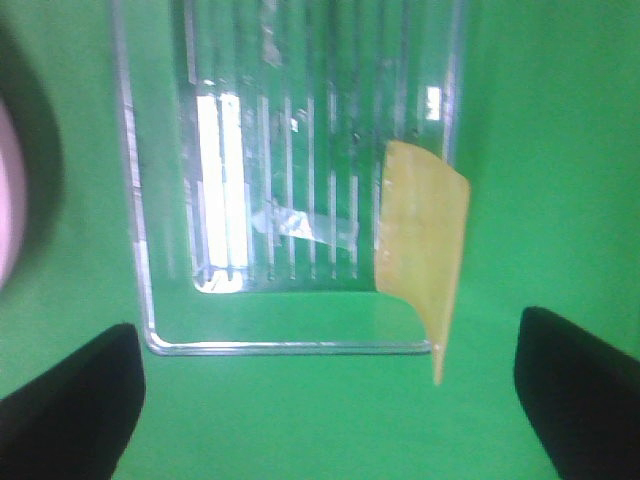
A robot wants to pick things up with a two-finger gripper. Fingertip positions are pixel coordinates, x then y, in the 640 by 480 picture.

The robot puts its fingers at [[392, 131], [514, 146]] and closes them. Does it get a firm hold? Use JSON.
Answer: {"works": false, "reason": "slips"}

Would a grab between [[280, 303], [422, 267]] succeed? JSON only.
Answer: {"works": false, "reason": "finger_hits_object"}

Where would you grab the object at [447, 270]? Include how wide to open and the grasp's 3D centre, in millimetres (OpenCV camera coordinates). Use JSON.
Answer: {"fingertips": [[377, 253], [478, 255]], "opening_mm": 47, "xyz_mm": [52, 15, 240]}

